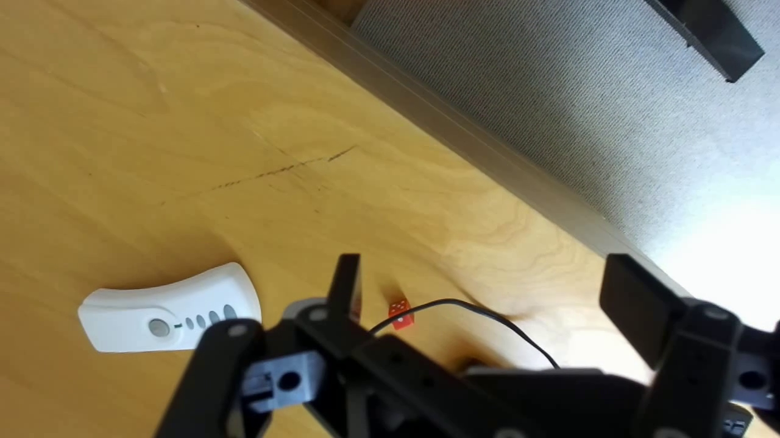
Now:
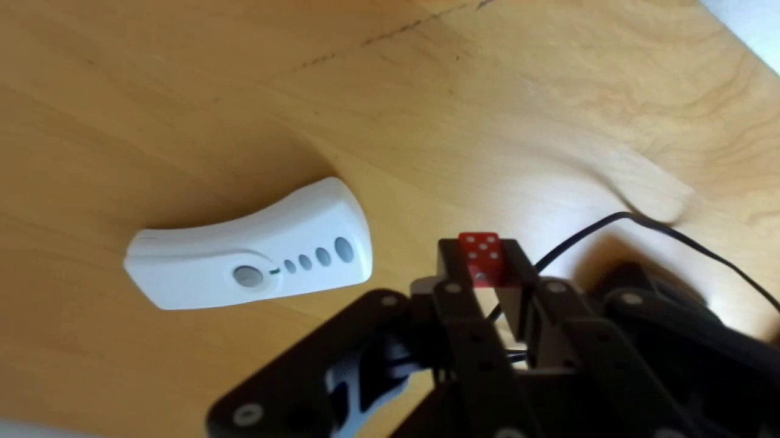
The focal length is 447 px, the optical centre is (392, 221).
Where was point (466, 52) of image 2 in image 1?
[324, 186]
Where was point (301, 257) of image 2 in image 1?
[198, 316]
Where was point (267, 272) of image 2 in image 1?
[172, 326]
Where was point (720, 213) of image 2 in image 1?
[540, 323]
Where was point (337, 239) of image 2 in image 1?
[225, 306]
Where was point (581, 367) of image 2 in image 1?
on the gripper
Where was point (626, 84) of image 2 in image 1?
[438, 216]
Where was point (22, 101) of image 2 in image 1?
[42, 193]
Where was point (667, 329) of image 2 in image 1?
on the gripper
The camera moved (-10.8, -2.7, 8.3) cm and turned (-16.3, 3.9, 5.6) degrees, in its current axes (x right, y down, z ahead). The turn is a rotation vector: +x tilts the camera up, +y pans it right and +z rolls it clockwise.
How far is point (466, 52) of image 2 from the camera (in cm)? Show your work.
Match in image 1: (324, 186)
Lens distortion: small
Corrected for the turn = (324, 186) rotated by (16.3, -3.9, -5.6) degrees = (277, 59)
Disparity in x = 277 - 466 = -189 px
Pixels from centre = 277 - 392 = -115 px
Depth = (focal length * move right - pixels from centre * move ahead) / disparity = (447 * (-10.8) - (-115) * 8.3) / (-189) = (-4827.6 - (-954.5)) / (-189) = -3873.1 / (-189) = 20.5 cm
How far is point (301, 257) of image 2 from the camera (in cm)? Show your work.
Match in image 1: (198, 316)
Lens distortion: small
Corrected for the turn = (198, 316) rotated by (16.3, -3.9, -5.6) degrees = (170, 209)
Disparity in x = 170 - 301 = -131 px
Pixels from centre = 170 - 392 = -222 px
Depth = (focal length * move right - pixels from centre * move ahead) / disparity = (447 * (-10.8) - (-222) * 8.3) / (-131) = (-4827.6 - (-1842.6)) / (-131) = -2985 / (-131) = 22.8 cm
